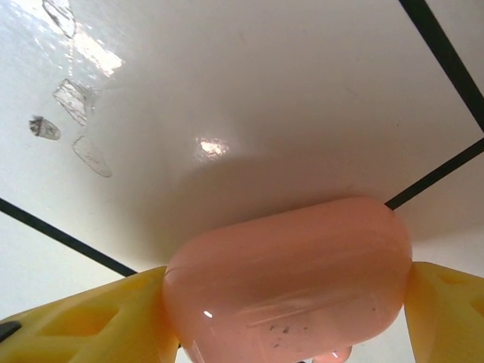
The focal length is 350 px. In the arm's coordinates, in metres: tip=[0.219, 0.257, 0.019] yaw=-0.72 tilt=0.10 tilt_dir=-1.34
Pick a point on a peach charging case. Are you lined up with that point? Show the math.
Peach charging case: pixel (293, 261)
Going straight down, the gripper lands at: (291, 283)
Error right in the picture ≈ 0.000 m
Error up in the picture ≈ 0.017 m
Picture right, in the arm's axes = (cos(yaw), sin(yaw)) = (cos(-0.72), sin(-0.72)) = (0.752, -0.659)
Picture up, in the arm's axes = (-sin(yaw), cos(yaw)) = (0.659, 0.752)
Move = error right × picture right + error up × picture up = 0.000 × (0.752, -0.659) + 0.017 × (0.659, 0.752) = (0.011, 0.013) m
Target = tip + move = (0.219, 0.257) + (0.011, 0.013) = (0.230, 0.270) m
Length of the move = √(0.011² + 0.013²) = 0.017 m
Lined up (within 0.02 m)? 0.017 < 0.02, so yes
